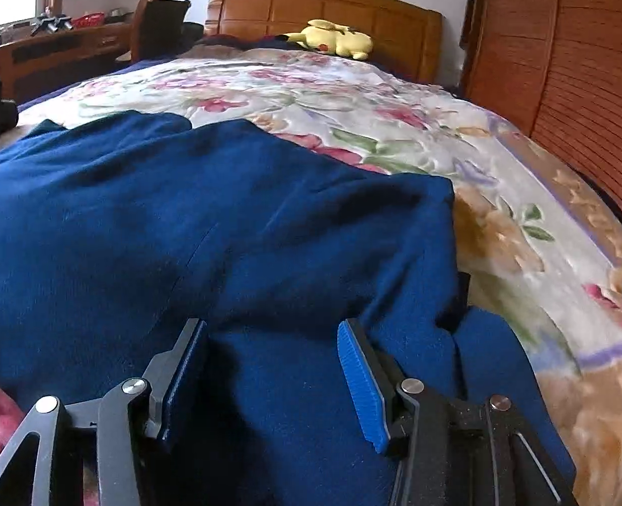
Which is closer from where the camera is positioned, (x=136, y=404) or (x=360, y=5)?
(x=136, y=404)

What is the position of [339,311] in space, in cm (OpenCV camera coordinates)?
(1.3, 2.5, 13.1)

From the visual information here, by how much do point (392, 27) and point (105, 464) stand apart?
77.56 inches

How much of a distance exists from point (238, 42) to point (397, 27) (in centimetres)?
91.0

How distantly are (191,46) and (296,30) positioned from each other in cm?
60.3

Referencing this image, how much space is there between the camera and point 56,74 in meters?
0.950

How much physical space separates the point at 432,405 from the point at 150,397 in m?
0.071

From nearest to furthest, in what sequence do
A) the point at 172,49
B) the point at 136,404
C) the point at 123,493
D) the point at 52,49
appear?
the point at 123,493, the point at 136,404, the point at 52,49, the point at 172,49

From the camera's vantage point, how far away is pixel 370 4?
4.390 feet

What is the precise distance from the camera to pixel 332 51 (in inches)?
53.13

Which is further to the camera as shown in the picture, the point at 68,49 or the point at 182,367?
the point at 68,49

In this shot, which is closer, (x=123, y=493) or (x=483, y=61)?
(x=123, y=493)

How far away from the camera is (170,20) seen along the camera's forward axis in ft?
3.645

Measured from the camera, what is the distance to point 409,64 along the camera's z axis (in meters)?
1.497

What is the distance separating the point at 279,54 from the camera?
1312 millimetres

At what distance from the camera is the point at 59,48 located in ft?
2.849

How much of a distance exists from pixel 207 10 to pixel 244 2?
25.6cm

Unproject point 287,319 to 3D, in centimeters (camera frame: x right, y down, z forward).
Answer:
(-0.9, 2.7, 12.4)

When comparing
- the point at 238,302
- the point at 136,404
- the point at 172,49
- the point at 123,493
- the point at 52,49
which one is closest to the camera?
the point at 123,493

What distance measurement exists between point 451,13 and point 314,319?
208.6cm

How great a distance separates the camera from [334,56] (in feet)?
4.409

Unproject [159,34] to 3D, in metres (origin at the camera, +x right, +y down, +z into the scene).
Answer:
(-0.697, -1.071, 1.093)

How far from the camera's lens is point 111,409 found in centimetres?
5.6
